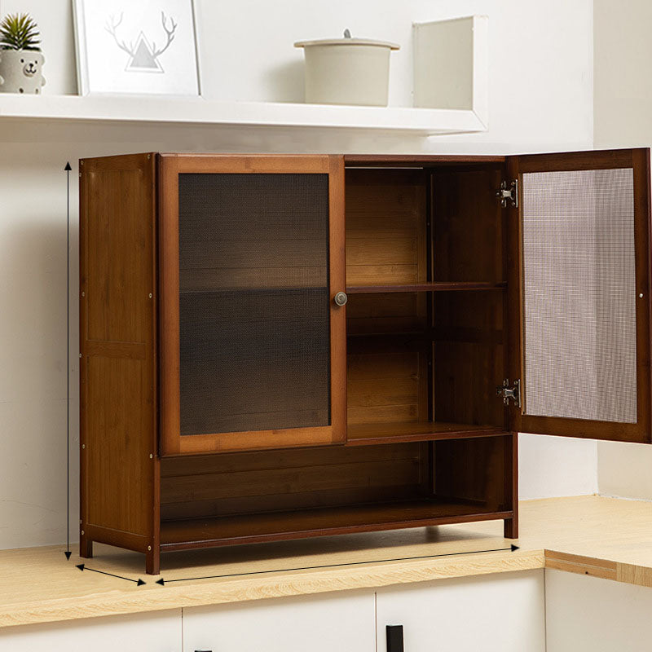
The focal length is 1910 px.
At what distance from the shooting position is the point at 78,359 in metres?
4.85

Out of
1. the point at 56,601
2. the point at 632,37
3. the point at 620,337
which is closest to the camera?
the point at 56,601

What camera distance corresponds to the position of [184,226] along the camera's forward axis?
4.14 m

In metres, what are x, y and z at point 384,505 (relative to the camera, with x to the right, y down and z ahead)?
(0.16, 0.48, 5.09)

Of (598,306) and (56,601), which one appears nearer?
(56,601)

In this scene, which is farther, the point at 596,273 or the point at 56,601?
the point at 596,273

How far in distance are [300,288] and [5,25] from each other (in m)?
0.95

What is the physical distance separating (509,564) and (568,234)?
31.7 inches

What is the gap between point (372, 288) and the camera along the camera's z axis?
4503 millimetres

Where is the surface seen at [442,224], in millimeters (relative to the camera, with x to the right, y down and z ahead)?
(320, -277, 5211)

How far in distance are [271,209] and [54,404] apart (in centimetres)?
90

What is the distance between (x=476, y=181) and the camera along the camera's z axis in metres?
4.96

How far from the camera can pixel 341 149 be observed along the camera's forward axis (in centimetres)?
534

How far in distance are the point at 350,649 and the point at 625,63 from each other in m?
2.30

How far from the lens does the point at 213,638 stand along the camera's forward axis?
4.07 m

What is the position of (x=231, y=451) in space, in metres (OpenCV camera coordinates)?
(-0.21, 0.28, 4.22)

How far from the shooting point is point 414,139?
17.9ft

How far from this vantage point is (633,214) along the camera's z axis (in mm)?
4417

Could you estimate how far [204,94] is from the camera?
5014mm

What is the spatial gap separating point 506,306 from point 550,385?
0.25m

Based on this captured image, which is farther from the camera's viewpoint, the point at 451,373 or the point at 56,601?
the point at 451,373

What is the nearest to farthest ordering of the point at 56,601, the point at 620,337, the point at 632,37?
the point at 56,601 → the point at 620,337 → the point at 632,37

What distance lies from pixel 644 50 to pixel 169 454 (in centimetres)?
227
